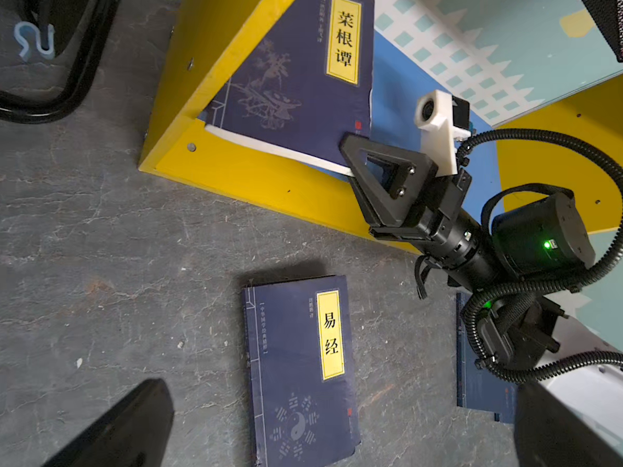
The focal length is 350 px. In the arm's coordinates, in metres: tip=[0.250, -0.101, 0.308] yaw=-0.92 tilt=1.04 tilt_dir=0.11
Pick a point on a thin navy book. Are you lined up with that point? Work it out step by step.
Thin navy book: pixel (292, 77)
Going straight down, the gripper lands at: (112, 362)
Gap right in the image ~ 0.049 m
Gap up in the image ~ 0.193 m
Image right, in the arm's axes = (cos(yaw), sin(yaw)) = (cos(-0.92), sin(-0.92)) = (0.606, -0.796)
Image up, in the arm's axes = (-sin(yaw), cos(yaw)) = (0.796, 0.606)
Move = gap right * image right + gap up * image up = 0.049 * (0.606, -0.796) + 0.193 * (0.796, 0.606) = (0.183, 0.078) m
Goal = tip + move = (0.250, -0.101) + (0.183, 0.078) = (0.433, -0.023) m
Distance to move = sqrt(0.183**2 + 0.078**2) = 0.199 m
Lined up (within 0.02 m)? 0.199 >= 0.02, so no
